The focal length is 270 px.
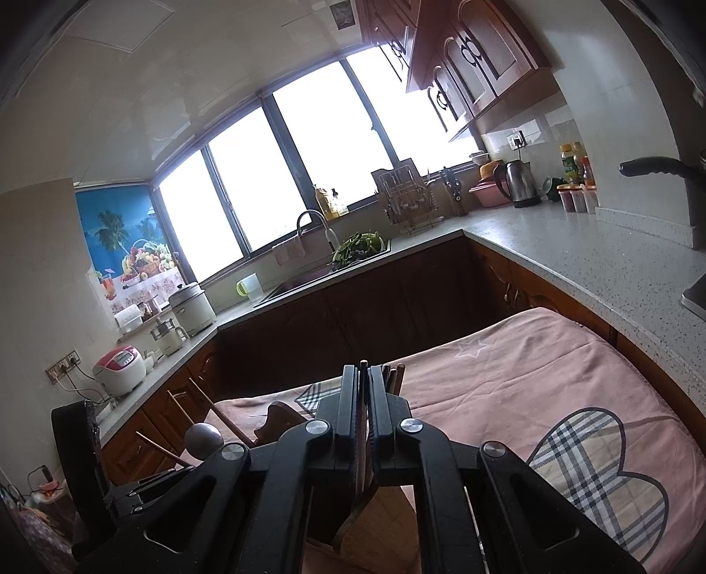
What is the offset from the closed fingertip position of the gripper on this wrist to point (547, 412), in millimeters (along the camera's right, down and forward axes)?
(218, 90, 112)

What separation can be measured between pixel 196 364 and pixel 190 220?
4.848 ft

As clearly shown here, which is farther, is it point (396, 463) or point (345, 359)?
point (345, 359)

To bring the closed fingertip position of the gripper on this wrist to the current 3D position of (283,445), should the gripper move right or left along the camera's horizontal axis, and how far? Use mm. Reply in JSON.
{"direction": "left", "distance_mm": 23}

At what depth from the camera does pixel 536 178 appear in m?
1.06

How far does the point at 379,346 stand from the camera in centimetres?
135.4

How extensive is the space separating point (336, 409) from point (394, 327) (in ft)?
4.05

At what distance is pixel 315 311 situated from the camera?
132.1 centimetres

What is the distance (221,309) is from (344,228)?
3.984 ft

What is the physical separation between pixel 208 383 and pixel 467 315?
4.466 ft

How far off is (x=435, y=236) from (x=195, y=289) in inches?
57.85

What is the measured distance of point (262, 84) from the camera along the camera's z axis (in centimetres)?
145.7

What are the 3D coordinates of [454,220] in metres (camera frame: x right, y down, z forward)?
(0.510, -0.435, 1.335)

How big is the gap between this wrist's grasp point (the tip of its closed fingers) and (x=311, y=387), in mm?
431

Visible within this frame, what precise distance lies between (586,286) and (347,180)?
1.73 metres

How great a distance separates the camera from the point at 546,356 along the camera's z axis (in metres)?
0.32

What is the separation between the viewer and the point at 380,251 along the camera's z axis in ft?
4.55

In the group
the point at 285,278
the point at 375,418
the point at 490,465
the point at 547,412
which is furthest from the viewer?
the point at 285,278

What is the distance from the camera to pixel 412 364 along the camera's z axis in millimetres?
463

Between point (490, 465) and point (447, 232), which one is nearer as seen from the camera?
point (490, 465)

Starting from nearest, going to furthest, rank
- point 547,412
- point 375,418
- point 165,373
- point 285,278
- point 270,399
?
point 375,418 < point 547,412 < point 270,399 < point 165,373 < point 285,278

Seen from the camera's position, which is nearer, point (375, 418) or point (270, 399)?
point (375, 418)

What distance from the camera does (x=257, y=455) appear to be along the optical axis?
0.07 metres

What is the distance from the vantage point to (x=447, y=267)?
117.3 cm

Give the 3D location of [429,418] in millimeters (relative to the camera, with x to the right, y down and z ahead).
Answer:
(95, 155, 334)

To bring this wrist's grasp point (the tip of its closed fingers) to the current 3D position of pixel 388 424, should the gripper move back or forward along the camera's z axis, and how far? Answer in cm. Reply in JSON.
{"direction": "back", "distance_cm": 5.0}

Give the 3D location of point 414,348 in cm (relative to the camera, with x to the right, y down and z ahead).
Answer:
(27.9, 22.9, 133.8)
